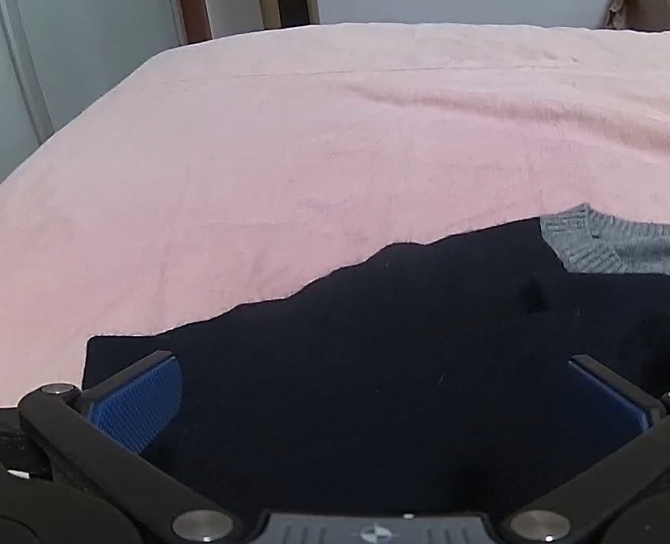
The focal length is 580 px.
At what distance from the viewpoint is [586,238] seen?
11.56 inches

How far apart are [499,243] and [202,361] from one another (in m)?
0.163

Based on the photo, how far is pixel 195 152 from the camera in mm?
443

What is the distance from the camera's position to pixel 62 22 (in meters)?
0.866

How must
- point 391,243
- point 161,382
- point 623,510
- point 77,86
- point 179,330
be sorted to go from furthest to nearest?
point 77,86 > point 391,243 > point 179,330 > point 161,382 > point 623,510

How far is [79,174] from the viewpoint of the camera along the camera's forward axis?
0.441 metres

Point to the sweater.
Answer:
[382, 362]

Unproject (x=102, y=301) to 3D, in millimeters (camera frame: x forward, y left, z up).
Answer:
(309, 132, -18)

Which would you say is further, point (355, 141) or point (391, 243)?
point (355, 141)

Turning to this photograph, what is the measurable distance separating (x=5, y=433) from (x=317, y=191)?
300 millimetres

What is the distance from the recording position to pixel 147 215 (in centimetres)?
37.5

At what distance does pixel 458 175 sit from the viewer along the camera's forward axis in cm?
36.8

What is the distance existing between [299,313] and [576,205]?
0.603 ft

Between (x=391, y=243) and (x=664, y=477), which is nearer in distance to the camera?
(x=664, y=477)

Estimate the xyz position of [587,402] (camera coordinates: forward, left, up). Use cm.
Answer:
(12.1, -5.7, -3.1)

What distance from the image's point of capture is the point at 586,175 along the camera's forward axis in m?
0.350

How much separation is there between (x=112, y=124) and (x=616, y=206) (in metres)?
0.448

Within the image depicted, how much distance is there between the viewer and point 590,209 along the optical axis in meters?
0.319
